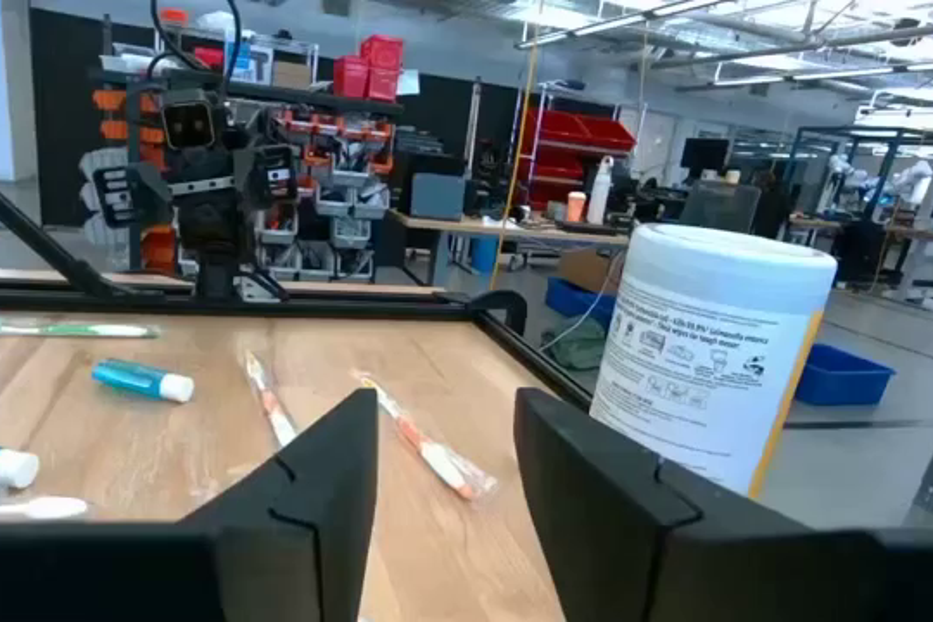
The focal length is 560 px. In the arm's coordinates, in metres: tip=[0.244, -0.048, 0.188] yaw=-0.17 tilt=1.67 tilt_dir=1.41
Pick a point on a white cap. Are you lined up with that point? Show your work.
White cap: pixel (14, 465)
Where the gripper would land if lowered straight down: below the picture
Error right in the picture ≈ -0.238 m
Error up in the picture ≈ 0.221 m
Picture right, in the arm's axes = (cos(yaw), sin(yaw)) = (cos(-0.17), sin(-0.17)) = (0.986, -0.169)
Picture up, in the arm's axes = (-sin(yaw), cos(yaw)) = (0.169, 0.986)
Move = error right · picture right + error up · picture up = -0.238 · (0.986, -0.169) + 0.221 · (0.169, 0.986) = (-0.197, 0.258) m
Target = tip + move = (0.244, -0.048) + (-0.197, 0.258) = (0.047, 0.210) m
Distance to move = √((-0.197)² + 0.258²) = 0.325 m
Lined up (within 0.02 m)? 0.325 ≥ 0.02, so no
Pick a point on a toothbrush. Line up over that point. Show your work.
Toothbrush: pixel (49, 508)
Where the gripper would land if lowered straight down: below the picture
Error right in the picture ≈ -0.202 m
Error up in the picture ≈ 0.198 m
Picture right, in the arm's axes = (cos(yaw), sin(yaw)) = (cos(-0.17), sin(-0.17)) = (0.986, -0.169)
Picture up, in the arm's axes = (-sin(yaw), cos(yaw)) = (0.169, 0.986)
Move = error right · picture right + error up · picture up = -0.202 · (0.986, -0.169) + 0.198 · (0.169, 0.986) = (-0.166, 0.229) m
Target = tip + move = (0.244, -0.048) + (-0.166, 0.229) = (0.078, 0.181) m
Distance to move = √((-0.166)² + 0.229²) = 0.283 m
Lined up before moving (within 0.02 m)? 0.283 ≥ 0.02, so no
